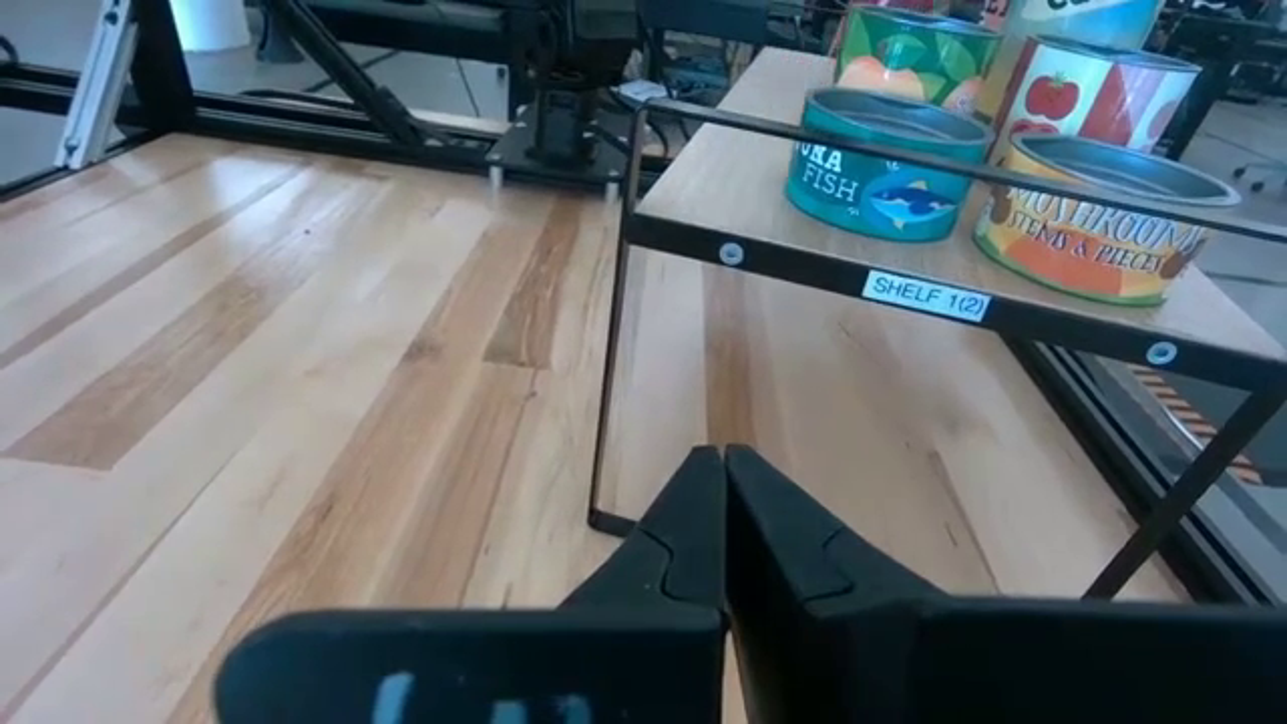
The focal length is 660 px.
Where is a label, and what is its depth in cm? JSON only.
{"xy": [926, 296], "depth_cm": 19.6}
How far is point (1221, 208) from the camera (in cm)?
19.1
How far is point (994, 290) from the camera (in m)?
0.195
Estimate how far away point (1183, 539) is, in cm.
31.8
